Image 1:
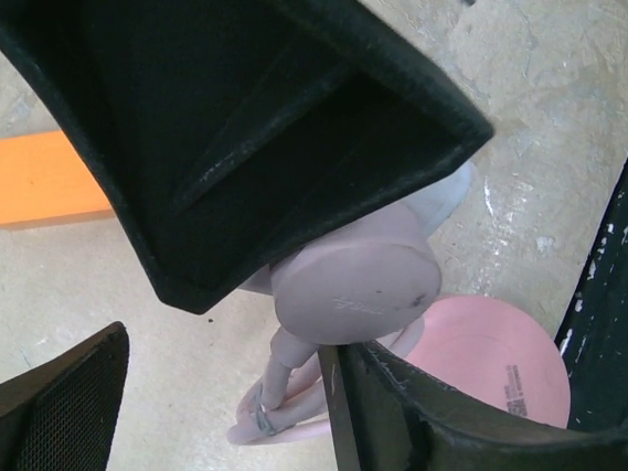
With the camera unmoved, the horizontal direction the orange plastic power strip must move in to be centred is right.
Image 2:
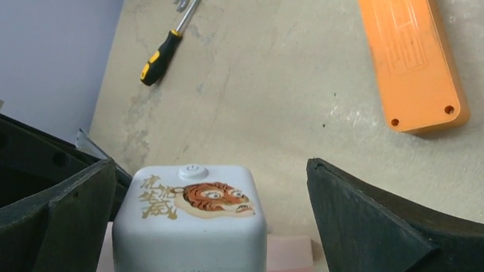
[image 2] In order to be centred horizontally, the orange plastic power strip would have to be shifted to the left.
